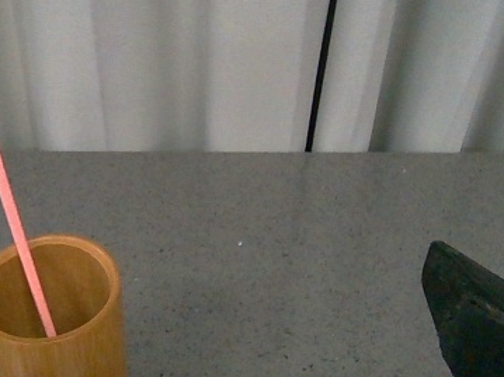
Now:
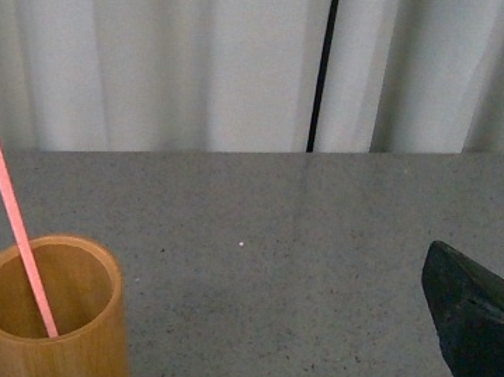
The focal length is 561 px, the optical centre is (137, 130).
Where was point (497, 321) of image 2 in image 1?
on the gripper
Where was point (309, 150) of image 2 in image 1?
[308, 150]
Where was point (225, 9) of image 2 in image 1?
[223, 8]
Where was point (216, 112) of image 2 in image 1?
[215, 112]
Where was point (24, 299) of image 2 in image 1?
[22, 299]
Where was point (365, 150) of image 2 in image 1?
[364, 150]
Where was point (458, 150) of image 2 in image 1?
[456, 149]
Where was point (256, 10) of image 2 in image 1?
[254, 10]
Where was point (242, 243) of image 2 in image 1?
[240, 242]
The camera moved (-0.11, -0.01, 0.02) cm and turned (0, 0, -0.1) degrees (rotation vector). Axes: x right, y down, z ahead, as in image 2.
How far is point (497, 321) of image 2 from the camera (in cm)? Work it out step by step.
Match in image 1: it moves with the camera, so can't triangulate
Depth ~ 8.1 cm
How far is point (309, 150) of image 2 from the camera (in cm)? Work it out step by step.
Match in image 1: (308, 150)
Lens distortion: small
With the camera's turn undone = (308, 150) rotated by (0, 0, 0.1) degrees = (308, 150)
Parallax in x = 308 - 309 = -1 px, too small to triangulate
Depth ~ 64.4 cm
